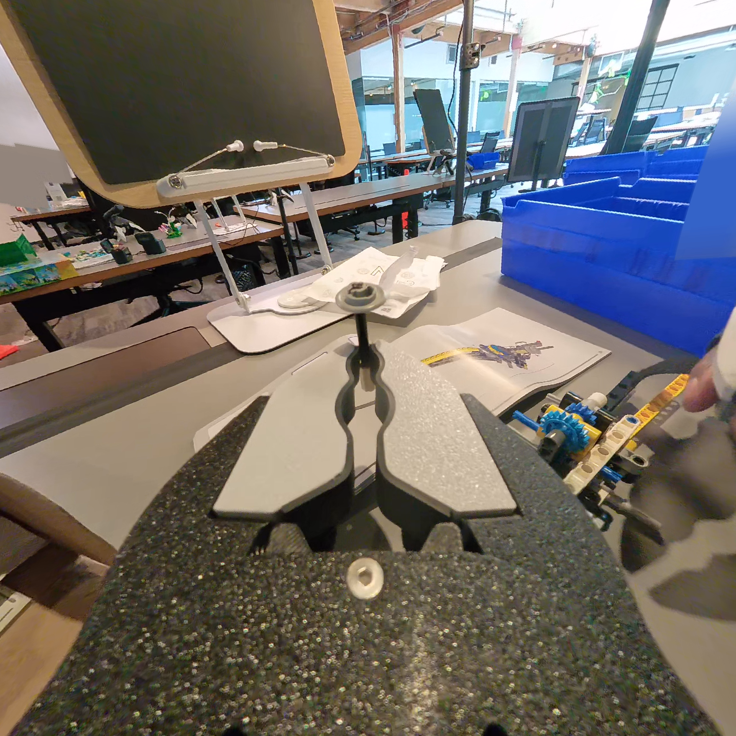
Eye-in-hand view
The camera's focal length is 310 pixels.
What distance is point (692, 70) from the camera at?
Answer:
164.2 inches.
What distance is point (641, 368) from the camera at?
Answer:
10.4 inches.
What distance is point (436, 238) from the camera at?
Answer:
26.1 inches.
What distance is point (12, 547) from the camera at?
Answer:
6.3 inches.
